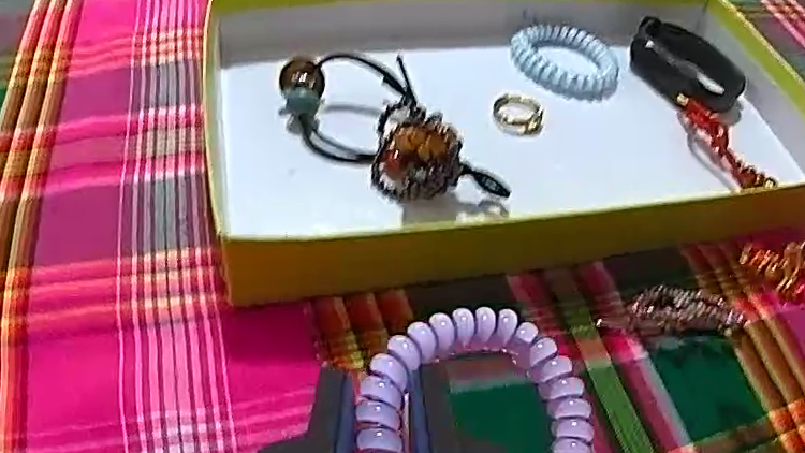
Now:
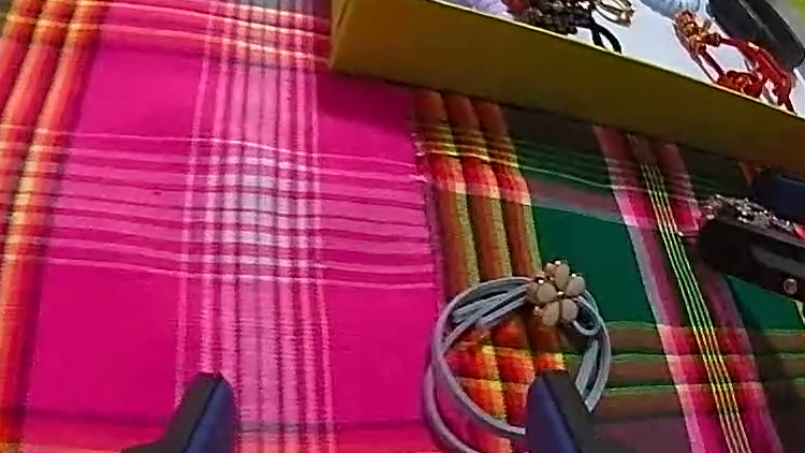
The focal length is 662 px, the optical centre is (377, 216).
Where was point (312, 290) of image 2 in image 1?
out of view
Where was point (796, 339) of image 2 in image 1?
[757, 430]
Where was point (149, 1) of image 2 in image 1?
[62, 277]
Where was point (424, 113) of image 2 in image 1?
[327, 327]
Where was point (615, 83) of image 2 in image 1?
[510, 241]
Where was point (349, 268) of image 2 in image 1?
out of view
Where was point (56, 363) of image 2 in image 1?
out of view
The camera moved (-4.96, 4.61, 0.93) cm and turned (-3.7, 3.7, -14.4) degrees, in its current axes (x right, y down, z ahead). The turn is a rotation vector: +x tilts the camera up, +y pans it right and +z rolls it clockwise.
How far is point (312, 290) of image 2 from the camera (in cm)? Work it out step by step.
Same point in image 1: out of view, so can't triangulate
Estimated depth ≈ 15.2 cm
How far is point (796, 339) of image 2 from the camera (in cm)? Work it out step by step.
Same point in image 1: (757, 430)
Lens distortion: too large to triangulate
Estimated depth ≈ 19.4 cm
